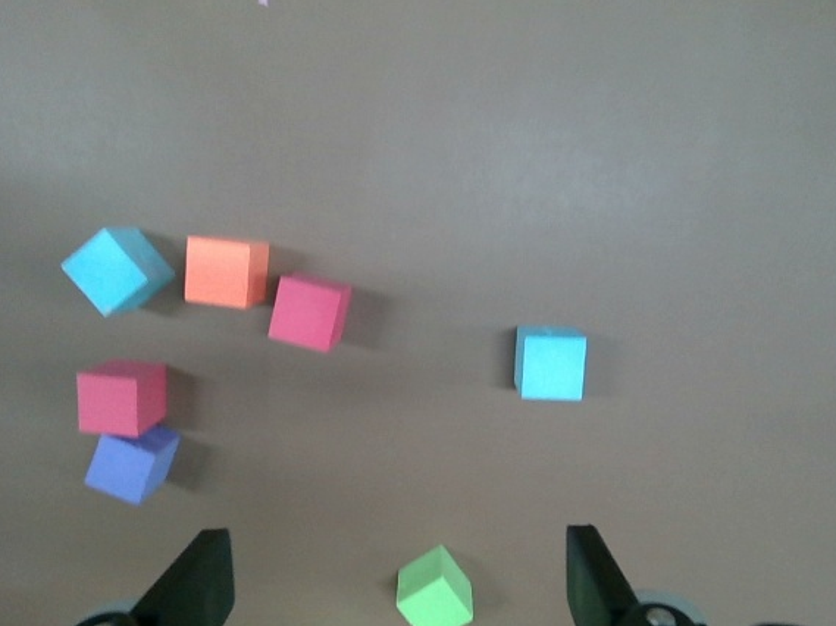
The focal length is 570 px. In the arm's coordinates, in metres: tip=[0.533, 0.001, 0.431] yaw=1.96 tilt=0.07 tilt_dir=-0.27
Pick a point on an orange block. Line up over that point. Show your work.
Orange block: pixel (226, 271)
Spot straight below the gripper: (442, 310)
Error right in the image ≈ -0.198 m
Error up in the image ≈ 0.048 m
Image right, in the arm's axes = (cos(yaw), sin(yaw)) = (cos(1.96), sin(1.96)) = (-0.379, 0.925)
Image up, in the arm's axes = (-sin(yaw), cos(yaw)) = (-0.925, -0.379)
Move = error right × image right + error up × image up = -0.198 × (-0.379, 0.925) + 0.048 × (-0.925, -0.379) = (0.031, -0.201) m
Target = tip + move = (0.533, 0.001) + (0.031, -0.201) = (0.564, -0.200) m
Distance to move = √(0.031² + (-0.201)²) = 0.203 m
Lined up to begin with (within 0.02 m)? 0.203 ≥ 0.02, so no
